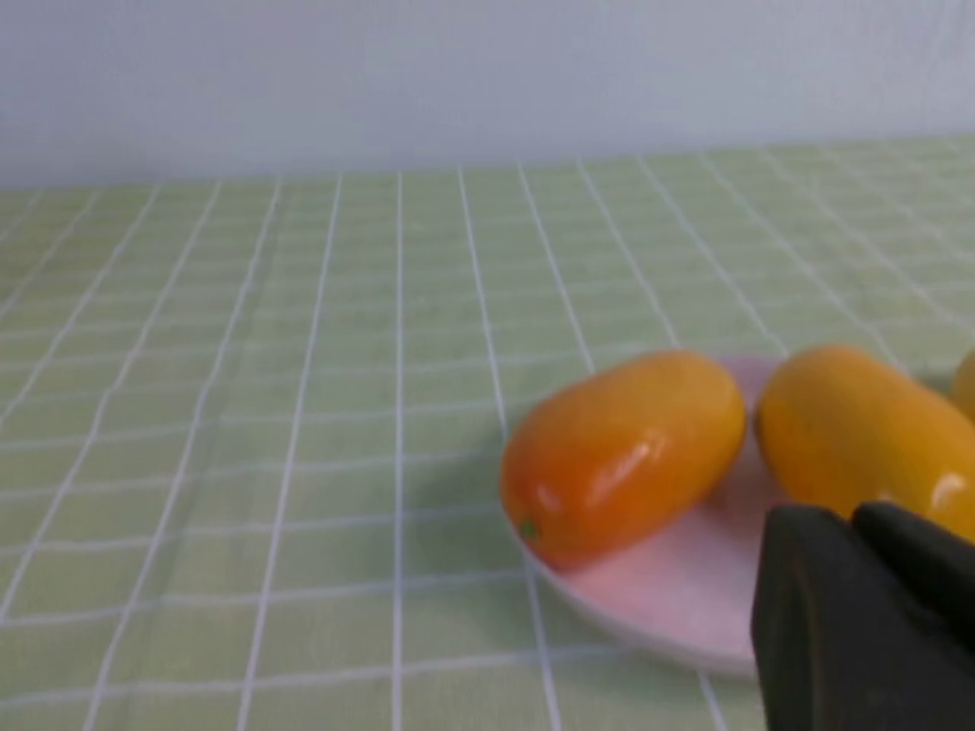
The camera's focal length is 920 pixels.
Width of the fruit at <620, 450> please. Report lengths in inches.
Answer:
2.4 inches
